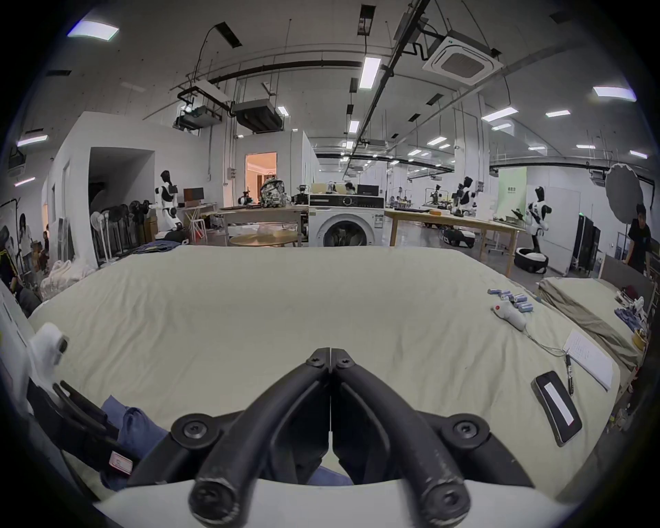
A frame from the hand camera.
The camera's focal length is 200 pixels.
depth from camera for the spot at (x=287, y=344)
Report lengths in meters. Just the number. 0.35
quick check: the spot at (x=249, y=323) or the spot at (x=308, y=166) closer to cam? spot at (x=249, y=323)
What's the 3D distance the spot at (x=204, y=233) to the spot at (x=287, y=344)? Report lengths in meters. Just the number. 4.57
